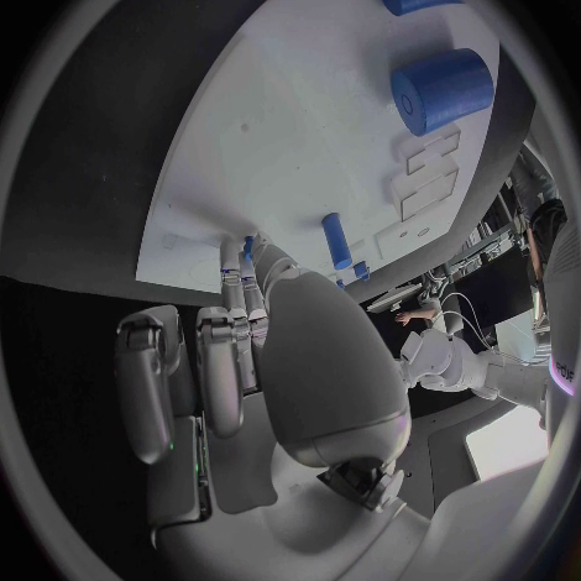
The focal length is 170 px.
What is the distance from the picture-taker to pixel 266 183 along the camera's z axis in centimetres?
9.5

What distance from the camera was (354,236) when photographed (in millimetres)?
199

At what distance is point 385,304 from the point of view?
5.392 feet

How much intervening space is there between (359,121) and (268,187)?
0.068m

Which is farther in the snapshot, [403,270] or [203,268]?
[403,270]

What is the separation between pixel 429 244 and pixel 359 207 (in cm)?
30.4

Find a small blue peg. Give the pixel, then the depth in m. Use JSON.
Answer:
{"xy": [335, 240], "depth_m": 0.130}

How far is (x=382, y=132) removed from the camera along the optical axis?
8.6 centimetres

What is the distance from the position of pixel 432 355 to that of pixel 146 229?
0.449m

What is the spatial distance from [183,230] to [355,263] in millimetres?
247

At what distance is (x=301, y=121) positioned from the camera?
2.77 inches

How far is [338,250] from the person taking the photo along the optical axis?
12.8cm

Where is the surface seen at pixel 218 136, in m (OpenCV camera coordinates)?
(-0.034, -0.059, 0.062)

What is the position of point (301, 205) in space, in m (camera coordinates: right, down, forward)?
(0.008, -0.052, 0.121)

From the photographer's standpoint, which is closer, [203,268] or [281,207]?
[281,207]

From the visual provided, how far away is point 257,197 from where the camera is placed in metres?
0.102

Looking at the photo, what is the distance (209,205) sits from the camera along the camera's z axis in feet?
0.305

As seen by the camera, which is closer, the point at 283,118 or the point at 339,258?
the point at 283,118
